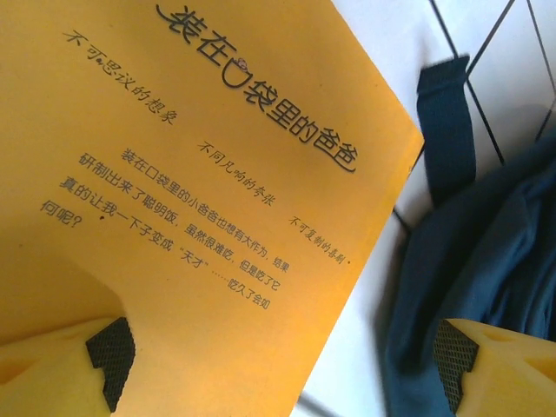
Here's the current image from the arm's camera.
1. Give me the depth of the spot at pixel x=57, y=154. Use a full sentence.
The spot at pixel x=57, y=154 is at a depth of 3.4 in.
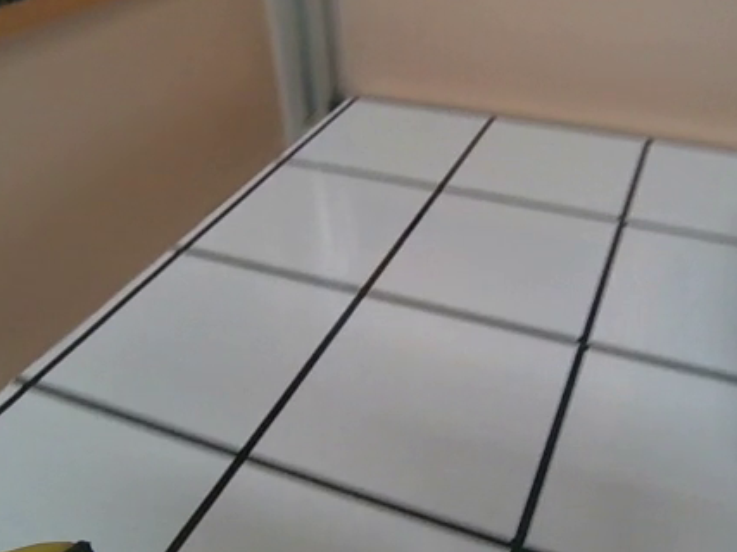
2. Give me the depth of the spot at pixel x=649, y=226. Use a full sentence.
The spot at pixel x=649, y=226 is at a depth of 13.4 in.
